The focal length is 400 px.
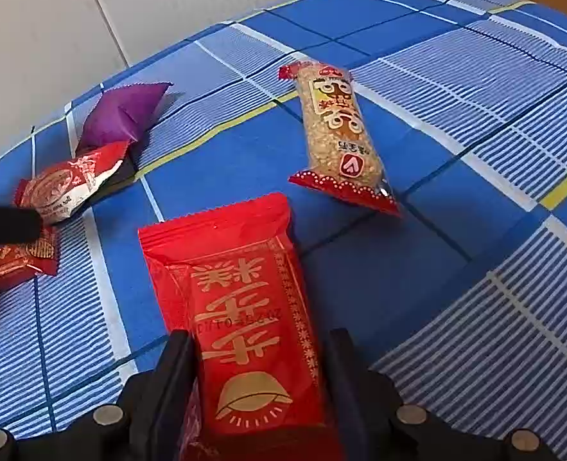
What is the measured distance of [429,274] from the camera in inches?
5.36

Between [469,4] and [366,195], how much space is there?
0.275m

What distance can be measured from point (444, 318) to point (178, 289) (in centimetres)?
9.4

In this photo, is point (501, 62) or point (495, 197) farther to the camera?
point (501, 62)

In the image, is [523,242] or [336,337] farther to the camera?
[523,242]

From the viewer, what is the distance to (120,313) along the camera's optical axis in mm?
155

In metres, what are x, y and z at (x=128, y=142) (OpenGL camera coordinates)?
(-0.093, 0.053, -0.220)

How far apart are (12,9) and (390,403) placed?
42.5 cm

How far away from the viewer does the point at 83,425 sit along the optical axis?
6.7 centimetres

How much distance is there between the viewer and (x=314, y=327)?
122mm

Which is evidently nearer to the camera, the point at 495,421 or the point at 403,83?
the point at 495,421

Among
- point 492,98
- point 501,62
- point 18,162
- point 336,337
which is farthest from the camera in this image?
point 18,162

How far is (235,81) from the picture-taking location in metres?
0.263

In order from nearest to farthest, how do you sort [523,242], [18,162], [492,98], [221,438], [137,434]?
[137,434] → [221,438] → [523,242] → [492,98] → [18,162]

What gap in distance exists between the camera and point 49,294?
0.172m

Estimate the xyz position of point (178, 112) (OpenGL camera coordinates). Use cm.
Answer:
(-7.1, 8.0, -25.2)

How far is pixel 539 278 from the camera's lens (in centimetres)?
12.3

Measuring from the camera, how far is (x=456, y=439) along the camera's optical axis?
6.9 cm

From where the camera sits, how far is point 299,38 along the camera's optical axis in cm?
28.8

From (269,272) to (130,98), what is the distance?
0.567 feet

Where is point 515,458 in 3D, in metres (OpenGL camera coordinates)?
(0.049, -0.046, -0.061)

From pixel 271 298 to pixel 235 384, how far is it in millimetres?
35

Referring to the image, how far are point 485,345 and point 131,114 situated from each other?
0.755 feet
